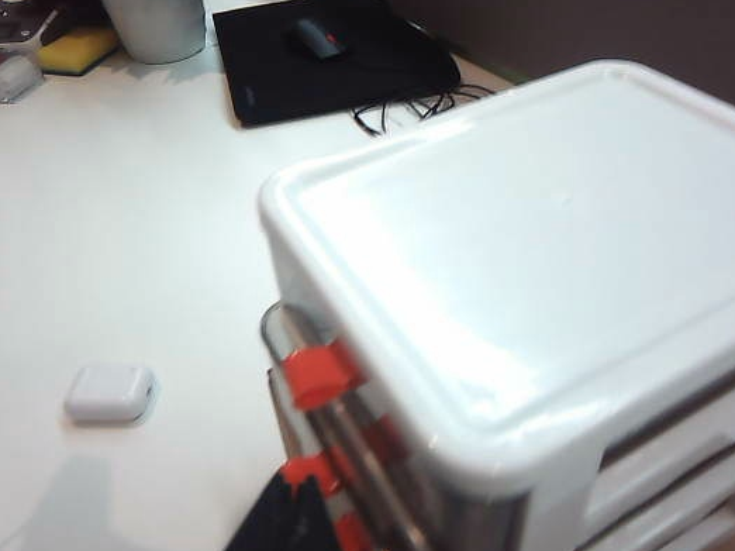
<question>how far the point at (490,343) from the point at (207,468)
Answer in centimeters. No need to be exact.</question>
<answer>32 cm</answer>
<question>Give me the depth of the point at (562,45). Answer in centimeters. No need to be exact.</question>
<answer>69 cm</answer>
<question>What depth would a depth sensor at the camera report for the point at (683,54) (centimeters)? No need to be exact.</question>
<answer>57 cm</answer>
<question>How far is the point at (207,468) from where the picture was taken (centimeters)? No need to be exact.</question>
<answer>42 cm</answer>
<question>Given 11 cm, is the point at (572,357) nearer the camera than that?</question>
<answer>No</answer>
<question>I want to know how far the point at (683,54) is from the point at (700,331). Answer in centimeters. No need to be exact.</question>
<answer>51 cm</answer>
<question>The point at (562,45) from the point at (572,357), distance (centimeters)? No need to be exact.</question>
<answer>62 cm</answer>
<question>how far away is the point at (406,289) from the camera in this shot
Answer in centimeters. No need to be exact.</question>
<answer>17 cm</answer>
